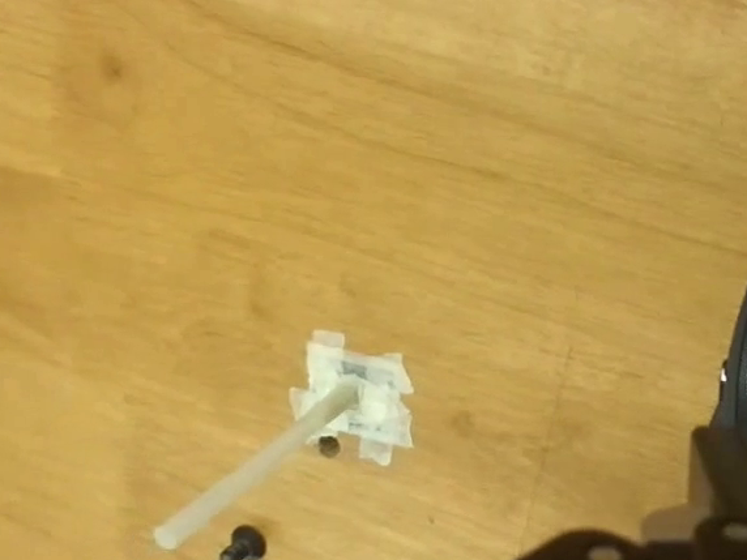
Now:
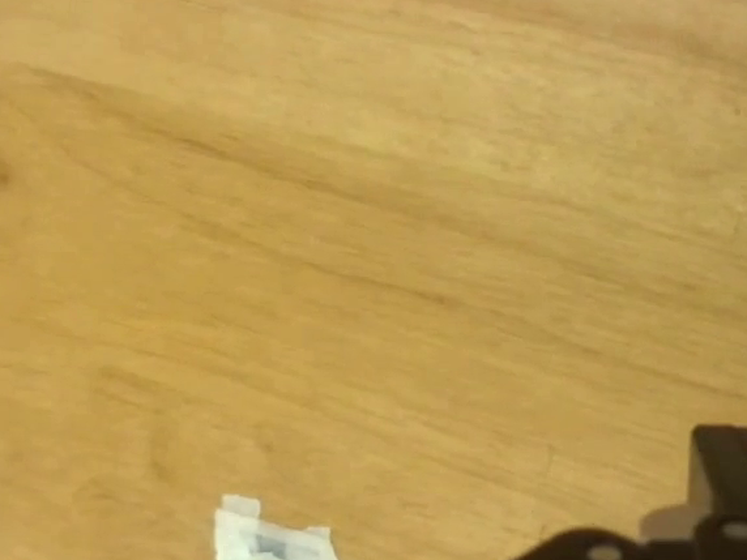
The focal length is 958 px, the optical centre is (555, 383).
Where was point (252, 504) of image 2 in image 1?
[338, 337]
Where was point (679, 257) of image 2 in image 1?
[678, 143]
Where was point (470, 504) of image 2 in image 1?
[515, 332]
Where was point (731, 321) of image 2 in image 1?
[716, 191]
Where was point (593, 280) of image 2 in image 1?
[613, 160]
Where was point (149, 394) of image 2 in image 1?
[249, 251]
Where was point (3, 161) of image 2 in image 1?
[114, 56]
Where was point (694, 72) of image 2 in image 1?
[692, 1]
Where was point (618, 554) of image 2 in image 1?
on the gripper
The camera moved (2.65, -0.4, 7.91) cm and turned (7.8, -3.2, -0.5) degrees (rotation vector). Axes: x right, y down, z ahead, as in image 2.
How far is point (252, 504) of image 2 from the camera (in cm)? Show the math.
In image 1: (338, 337)
Lens distortion: small
Without the rotation = (338, 337) rotated by (-7.8, 3.2, 0.5) degrees = (393, 466)
Shift in x = 393 - 252 = 141 px
Pixels from centre = 393 - 555 = -162 px
Depth = (focal length * move right - pixels from centre * move ahead) / shift = (958 * 2.65 - (-162) * 7.91) / 141 = (2538.7 - (-1281.42)) / 141 = 3820.12 / 141 = 27.1 cm
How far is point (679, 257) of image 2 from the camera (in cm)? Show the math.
In image 1: (678, 143)
Lens distortion: small
Without the rotation = (678, 143) rotated by (-7.8, 3.2, 0.5) degrees = (731, 278)
Shift in x = 731 - 679 = 52 px
Pixels from centre = 731 - 555 = 176 px
Depth = (focal length * move right - pixels from centre * move ahead) / shift = (958 * 2.65 - 176 * 7.91) / 52 = (2538.7 - 1392.16) / 52 = 1146.54 / 52 = 22.0 cm
